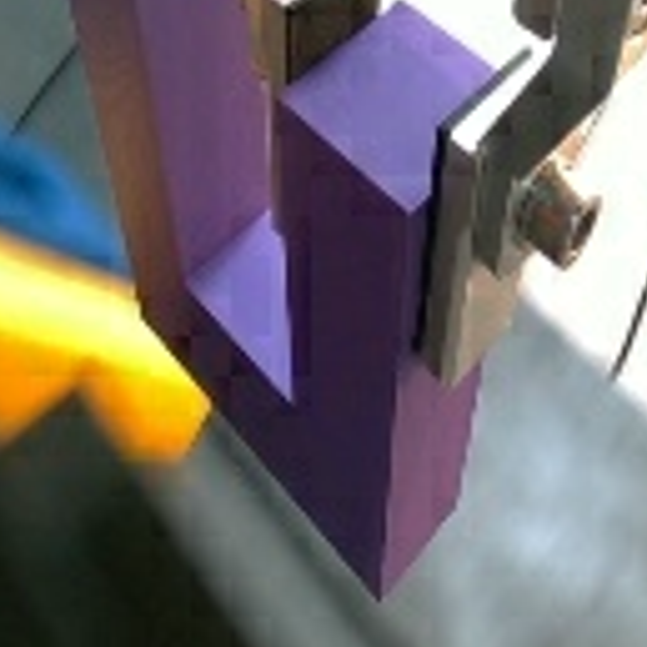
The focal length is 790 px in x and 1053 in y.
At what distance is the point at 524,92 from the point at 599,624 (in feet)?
1.037

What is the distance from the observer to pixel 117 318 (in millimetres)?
339

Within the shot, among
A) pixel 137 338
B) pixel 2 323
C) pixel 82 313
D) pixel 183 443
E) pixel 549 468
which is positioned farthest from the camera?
pixel 549 468

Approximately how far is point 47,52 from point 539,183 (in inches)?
20.93

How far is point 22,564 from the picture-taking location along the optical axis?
166 millimetres

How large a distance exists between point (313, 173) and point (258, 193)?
7.9cm

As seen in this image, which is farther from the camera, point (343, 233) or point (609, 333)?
point (609, 333)

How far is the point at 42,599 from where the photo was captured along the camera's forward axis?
0.161 metres

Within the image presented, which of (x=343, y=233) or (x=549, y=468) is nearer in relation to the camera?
(x=343, y=233)

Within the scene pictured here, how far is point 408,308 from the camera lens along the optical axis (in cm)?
12.8

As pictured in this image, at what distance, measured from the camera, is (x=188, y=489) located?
364mm

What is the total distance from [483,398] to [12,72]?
35.6 centimetres

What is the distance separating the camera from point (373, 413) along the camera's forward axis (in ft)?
0.483

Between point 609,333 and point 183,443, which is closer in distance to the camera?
point 183,443

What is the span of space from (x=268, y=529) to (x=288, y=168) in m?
0.277

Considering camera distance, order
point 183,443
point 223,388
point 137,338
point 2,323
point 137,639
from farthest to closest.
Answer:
point 183,443, point 137,338, point 2,323, point 137,639, point 223,388

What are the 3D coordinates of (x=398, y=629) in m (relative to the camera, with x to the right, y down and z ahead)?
(0.037, 0.112, 0.373)

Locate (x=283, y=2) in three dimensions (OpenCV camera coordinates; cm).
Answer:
(-0.6, -3.8, 12.8)

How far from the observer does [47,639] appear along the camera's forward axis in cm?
15.9

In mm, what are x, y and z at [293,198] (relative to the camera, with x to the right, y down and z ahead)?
(-5, -16, 136)

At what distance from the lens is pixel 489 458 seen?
16.74 inches

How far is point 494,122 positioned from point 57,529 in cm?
18.7

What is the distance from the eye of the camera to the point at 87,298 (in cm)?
33.4
